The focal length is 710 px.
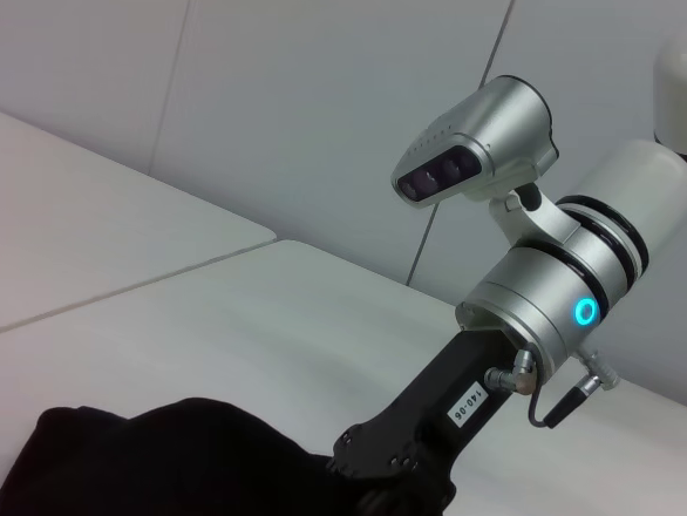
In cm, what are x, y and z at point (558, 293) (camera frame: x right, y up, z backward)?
(11.3, -1.9, -37.5)

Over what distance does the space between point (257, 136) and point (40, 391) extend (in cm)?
53.8

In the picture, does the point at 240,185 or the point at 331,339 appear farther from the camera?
the point at 240,185

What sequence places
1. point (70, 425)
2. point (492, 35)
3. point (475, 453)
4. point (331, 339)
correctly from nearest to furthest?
point (70, 425) < point (475, 453) < point (331, 339) < point (492, 35)

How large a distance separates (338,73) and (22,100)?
0.458 meters

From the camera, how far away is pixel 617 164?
1.384 feet

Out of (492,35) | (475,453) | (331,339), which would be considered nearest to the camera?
(475,453)

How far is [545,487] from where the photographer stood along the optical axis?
20.29 inches

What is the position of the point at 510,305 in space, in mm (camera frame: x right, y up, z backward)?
(87, -25, -373)

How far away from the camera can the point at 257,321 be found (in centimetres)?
62.5

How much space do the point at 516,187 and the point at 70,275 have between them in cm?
38.5

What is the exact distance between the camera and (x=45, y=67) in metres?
0.976

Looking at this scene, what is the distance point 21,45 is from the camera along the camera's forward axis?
0.978 metres

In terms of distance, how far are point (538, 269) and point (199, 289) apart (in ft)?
1.171

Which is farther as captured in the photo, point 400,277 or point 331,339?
point 400,277

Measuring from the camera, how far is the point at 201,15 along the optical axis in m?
0.896

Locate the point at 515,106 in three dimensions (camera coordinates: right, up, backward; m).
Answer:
(0.088, 0.078, -0.370)

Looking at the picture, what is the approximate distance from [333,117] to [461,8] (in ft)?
0.630

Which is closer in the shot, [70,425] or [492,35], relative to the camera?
[70,425]

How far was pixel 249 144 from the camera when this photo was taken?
91.6cm

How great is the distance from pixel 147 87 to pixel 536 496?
27.80 inches

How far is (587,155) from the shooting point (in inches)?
31.22

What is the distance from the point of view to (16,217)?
67.0 cm
